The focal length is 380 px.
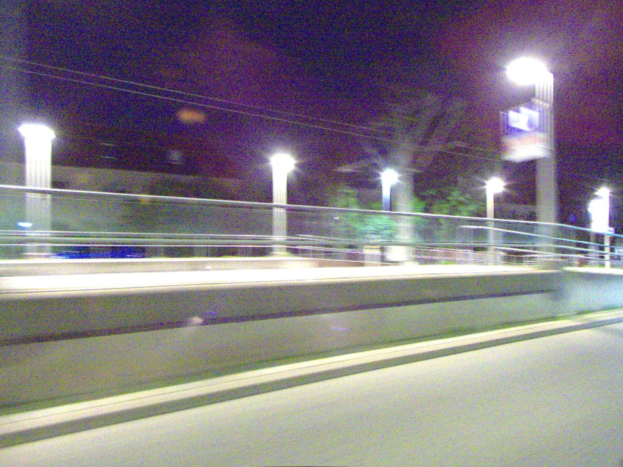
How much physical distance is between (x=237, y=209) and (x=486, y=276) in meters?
16.1

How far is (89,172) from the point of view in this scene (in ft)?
80.7

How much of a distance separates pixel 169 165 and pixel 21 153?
848 cm

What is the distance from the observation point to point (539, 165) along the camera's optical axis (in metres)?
7.75

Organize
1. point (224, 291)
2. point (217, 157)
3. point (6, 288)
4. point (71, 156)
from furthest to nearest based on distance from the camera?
point (217, 157)
point (71, 156)
point (224, 291)
point (6, 288)

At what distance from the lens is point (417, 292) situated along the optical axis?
18.3 feet

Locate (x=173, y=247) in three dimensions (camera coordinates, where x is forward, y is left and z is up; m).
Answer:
(19.51, 7.04, -0.69)

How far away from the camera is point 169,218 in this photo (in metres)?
20.0

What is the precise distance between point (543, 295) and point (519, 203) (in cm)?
4547

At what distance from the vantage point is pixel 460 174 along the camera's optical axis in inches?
1055

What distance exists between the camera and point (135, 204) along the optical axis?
21498 millimetres

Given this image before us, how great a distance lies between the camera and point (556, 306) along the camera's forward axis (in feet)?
24.8

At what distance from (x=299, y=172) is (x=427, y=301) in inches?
1400

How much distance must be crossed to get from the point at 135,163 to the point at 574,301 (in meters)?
25.8

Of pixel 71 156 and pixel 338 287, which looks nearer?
pixel 338 287

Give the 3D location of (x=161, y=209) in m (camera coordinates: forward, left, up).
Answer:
(19.89, 7.82, 1.21)

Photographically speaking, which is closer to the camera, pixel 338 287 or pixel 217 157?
pixel 338 287

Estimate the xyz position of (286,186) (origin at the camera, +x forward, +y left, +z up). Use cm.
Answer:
(4056, 265, 475)

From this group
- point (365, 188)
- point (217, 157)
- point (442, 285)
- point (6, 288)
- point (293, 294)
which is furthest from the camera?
point (365, 188)

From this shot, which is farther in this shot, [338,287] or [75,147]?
[75,147]

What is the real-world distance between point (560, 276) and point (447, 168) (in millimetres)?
20540

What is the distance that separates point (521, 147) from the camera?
817cm

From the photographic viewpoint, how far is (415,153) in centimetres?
2804
